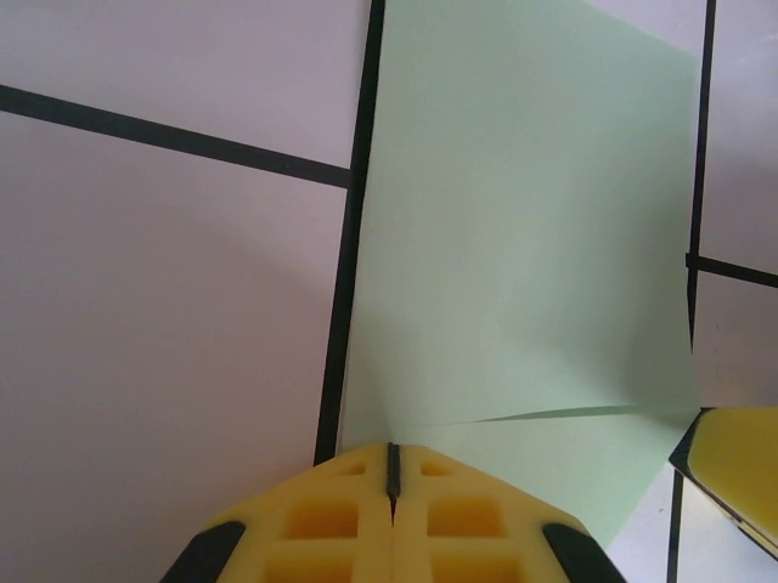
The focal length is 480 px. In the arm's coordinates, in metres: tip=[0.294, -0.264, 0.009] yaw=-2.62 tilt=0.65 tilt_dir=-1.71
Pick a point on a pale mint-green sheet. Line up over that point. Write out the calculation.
Pale mint-green sheet: pixel (525, 239)
Spot straight below the gripper: (387, 464)
Error right in the image ≈ 0.034 m
Error up in the image ≈ 0.047 m
Image right, in the arm's axes = (cos(yaw), sin(yaw)) = (cos(-2.62), sin(-2.62)) = (-0.867, -0.498)
Image up, in the arm's axes = (-sin(yaw), cos(yaw)) = (0.498, -0.867)
Move = error right × image right + error up × image up = 0.034 × (-0.867, -0.498) + 0.047 × (0.498, -0.867) = (-0.006, -0.058) m
New position = tip + move = (0.294, -0.264) + (-0.006, -0.058) = (0.288, -0.322) m
Distance to move = √((-0.006)² + (-0.058)²) = 0.058 m
Lined up to begin with (within 0.02 m)? 0.058 ≥ 0.02, so no
